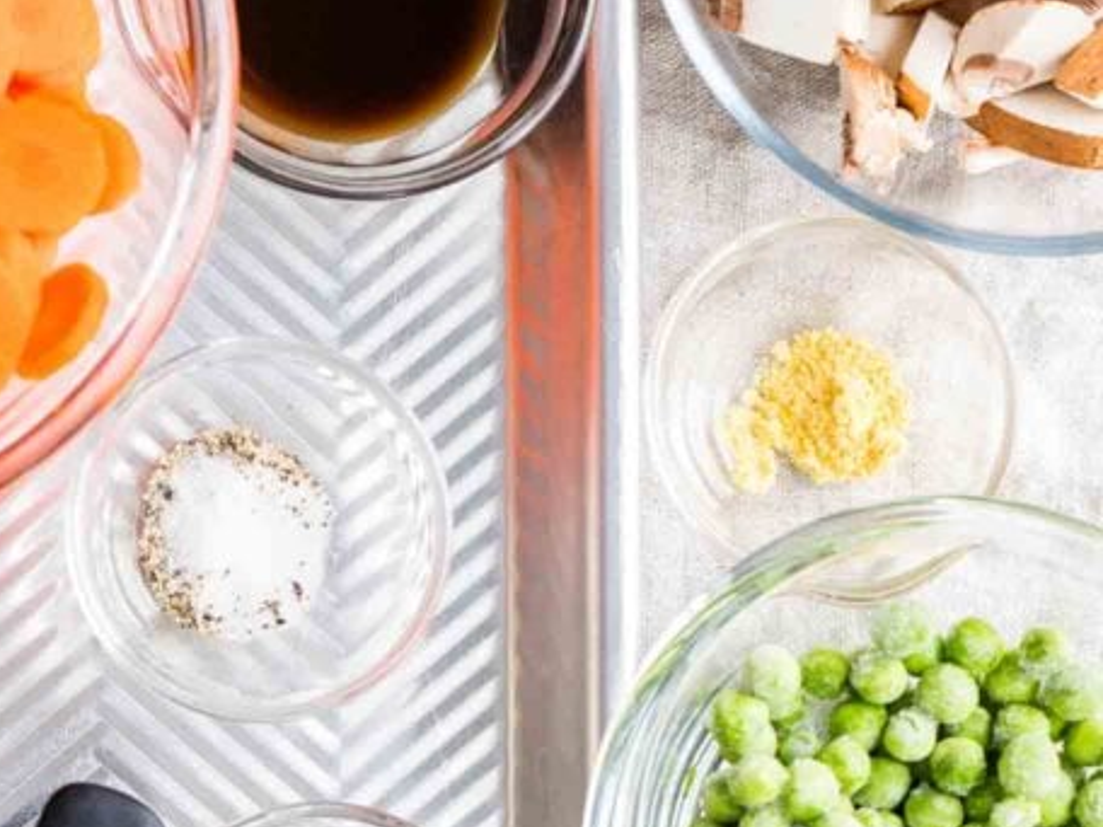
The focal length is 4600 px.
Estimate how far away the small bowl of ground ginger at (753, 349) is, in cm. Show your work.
Edge pixels: (642, 387), (1015, 387)
Actual size ≈ 6.1 cm
Apparent size = 1015 − 642 = 373 px
Depth = focal length × actual size / apparent size = 4600 × 6.1 / 373 = 75.2 cm
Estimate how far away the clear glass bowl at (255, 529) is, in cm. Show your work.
Edge pixels: (255, 338), (255, 722)
Actual size ≈ 6.2 cm
Apparent size = 722 − 338 = 384 px
Depth = focal length × actual size / apparent size = 4600 × 6.2 / 384 = 74.3 cm
